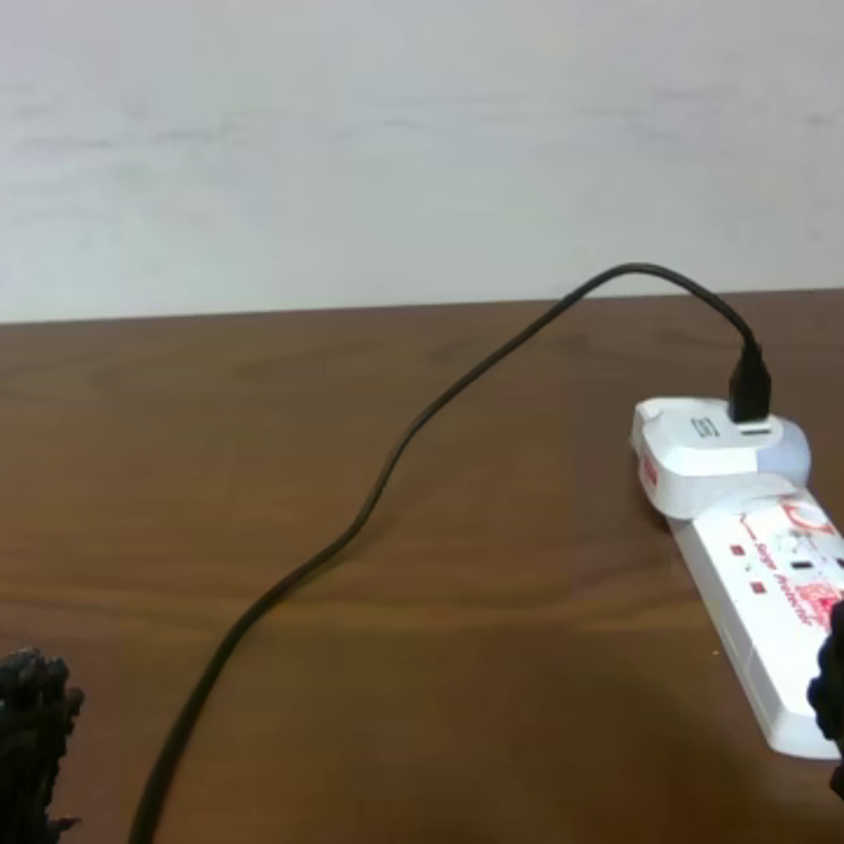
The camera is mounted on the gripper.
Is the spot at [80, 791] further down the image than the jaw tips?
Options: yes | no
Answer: yes
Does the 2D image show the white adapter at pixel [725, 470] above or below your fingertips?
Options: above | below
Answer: above
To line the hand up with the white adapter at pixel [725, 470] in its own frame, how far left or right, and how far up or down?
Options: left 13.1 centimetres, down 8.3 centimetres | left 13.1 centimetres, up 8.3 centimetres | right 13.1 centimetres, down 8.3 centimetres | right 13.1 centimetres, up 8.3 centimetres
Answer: right 13.1 centimetres, down 8.3 centimetres
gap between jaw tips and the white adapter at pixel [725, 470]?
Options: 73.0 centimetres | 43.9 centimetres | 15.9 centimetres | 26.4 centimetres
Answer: 26.4 centimetres
